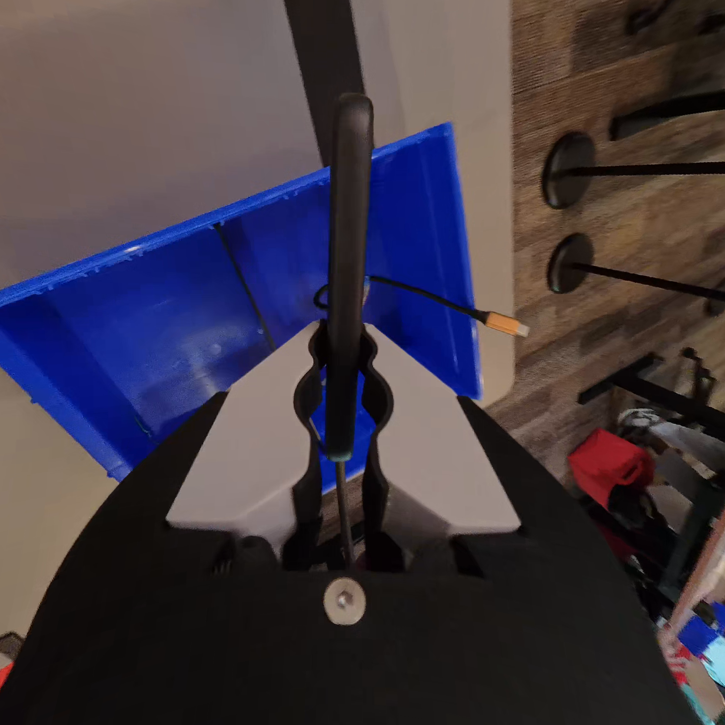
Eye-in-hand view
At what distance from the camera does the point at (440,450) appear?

Depth: 80 mm.

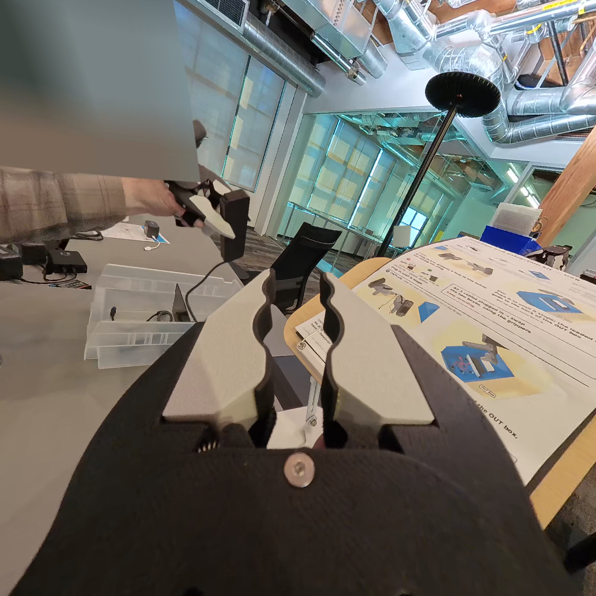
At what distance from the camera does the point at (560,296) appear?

Depth: 347 mm.

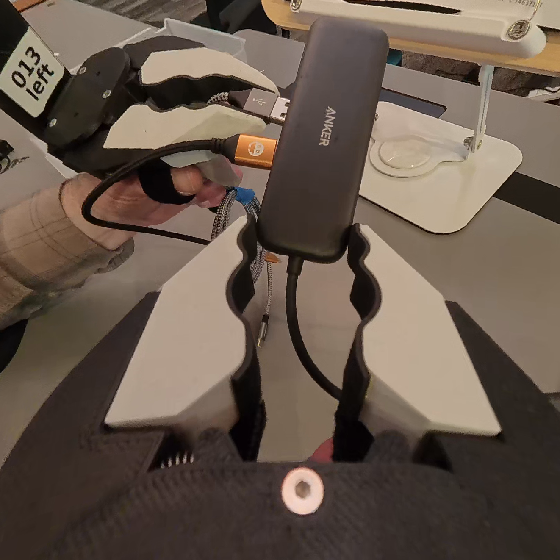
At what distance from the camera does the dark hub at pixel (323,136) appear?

Depth: 146 mm.

